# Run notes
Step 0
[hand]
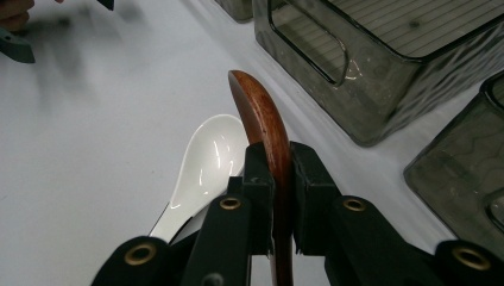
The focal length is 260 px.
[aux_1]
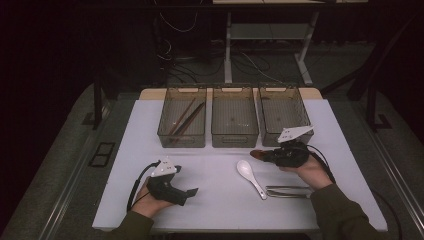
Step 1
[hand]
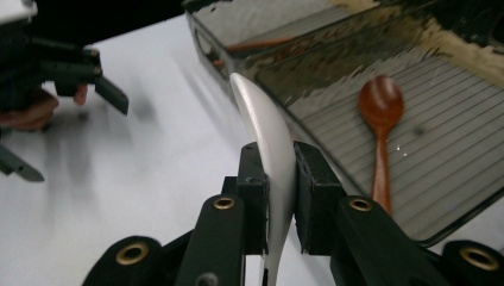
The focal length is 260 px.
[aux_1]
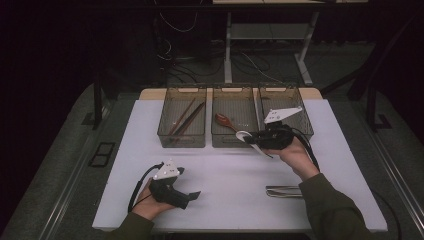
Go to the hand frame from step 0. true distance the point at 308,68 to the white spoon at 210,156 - 9.2 cm.
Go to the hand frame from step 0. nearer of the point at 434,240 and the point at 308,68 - The point at 434,240.
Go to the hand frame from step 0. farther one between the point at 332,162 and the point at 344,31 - The point at 332,162.
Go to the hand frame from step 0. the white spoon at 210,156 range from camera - 16.4 cm.
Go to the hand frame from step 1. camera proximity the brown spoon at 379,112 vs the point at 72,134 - The brown spoon at 379,112.
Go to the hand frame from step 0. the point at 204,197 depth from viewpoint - 15.5 cm.
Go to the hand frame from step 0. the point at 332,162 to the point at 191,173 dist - 9.2 cm.
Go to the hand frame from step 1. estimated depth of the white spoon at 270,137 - 8.8 cm.
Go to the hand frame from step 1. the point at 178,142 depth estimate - 26.9 cm.
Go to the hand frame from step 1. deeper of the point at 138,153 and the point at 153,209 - The point at 138,153.
